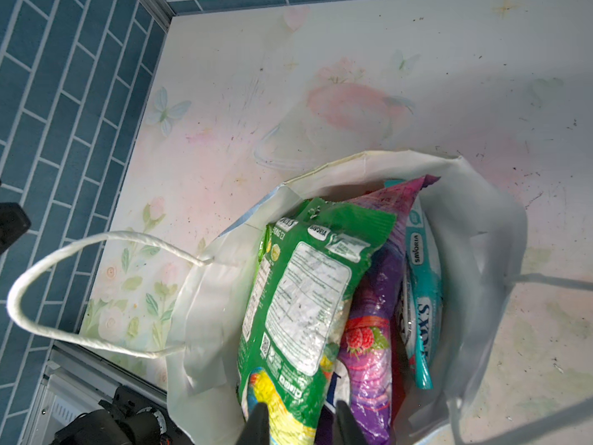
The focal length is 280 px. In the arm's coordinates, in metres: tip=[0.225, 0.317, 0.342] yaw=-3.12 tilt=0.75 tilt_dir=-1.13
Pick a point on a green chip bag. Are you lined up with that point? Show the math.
Green chip bag: at (316, 249)
Where the gripper would land, going straight down: (332, 380)
Gap right in the image ≈ -0.008 m
Gap up in the image ≈ 0.067 m
Image right, in the arm's axes = (cos(yaw), sin(yaw)) = (cos(-3.12), sin(-3.12)) = (-1.000, -0.022)
Image up, in the arm's axes = (-sin(yaw), cos(yaw)) = (0.022, -1.000)
Move = gap right * image right + gap up * image up = -0.008 * (-1.000, -0.022) + 0.067 * (0.022, -1.000) = (0.009, -0.067) m
New position = tip + move = (0.225, 0.317) + (0.009, -0.067) = (0.234, 0.250) m
Length of the move = sqrt(0.009^2 + (-0.067)^2) = 0.068 m
Lined up (within 0.02 m)? 0.068 >= 0.02, so no
